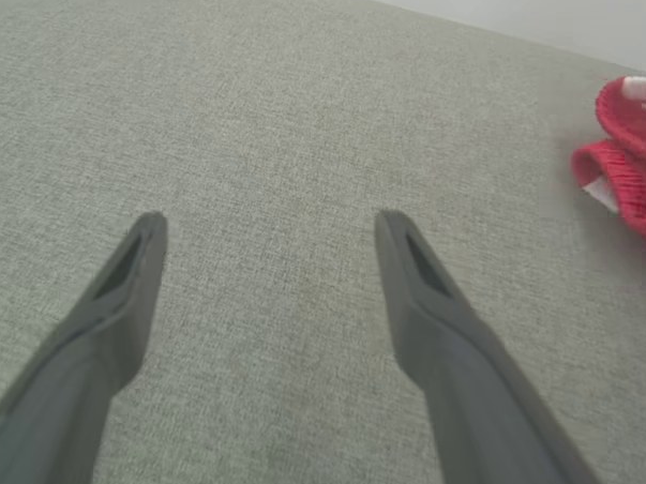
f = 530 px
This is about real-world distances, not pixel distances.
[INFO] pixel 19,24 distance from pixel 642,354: 34.9 centimetres.
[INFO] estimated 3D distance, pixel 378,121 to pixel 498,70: 12.1 centimetres.
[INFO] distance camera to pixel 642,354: 19.9 centimetres.
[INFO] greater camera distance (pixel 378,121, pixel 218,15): Pixel 218,15.
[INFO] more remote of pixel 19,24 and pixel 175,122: Pixel 19,24.
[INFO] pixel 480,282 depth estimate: 20.6 centimetres.
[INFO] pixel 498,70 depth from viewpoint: 33.6 centimetres.
